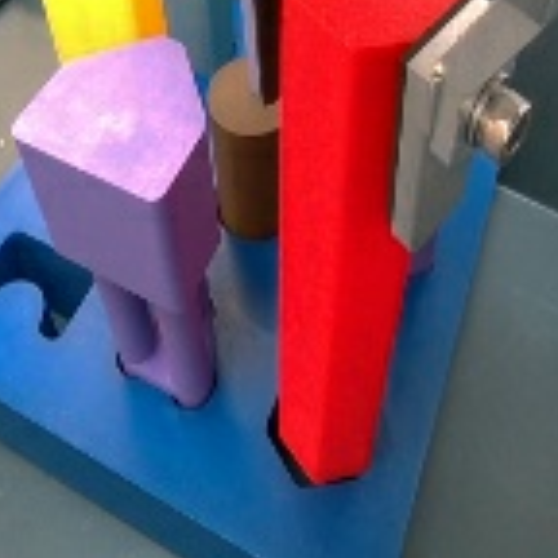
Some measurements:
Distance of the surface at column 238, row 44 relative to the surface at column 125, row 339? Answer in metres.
0.184

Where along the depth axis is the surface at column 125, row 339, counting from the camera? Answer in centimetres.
24.0

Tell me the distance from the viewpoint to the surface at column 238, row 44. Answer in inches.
14.6

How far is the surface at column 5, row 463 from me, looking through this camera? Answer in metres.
0.295

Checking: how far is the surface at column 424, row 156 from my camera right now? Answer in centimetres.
12.2

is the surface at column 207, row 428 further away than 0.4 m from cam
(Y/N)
N

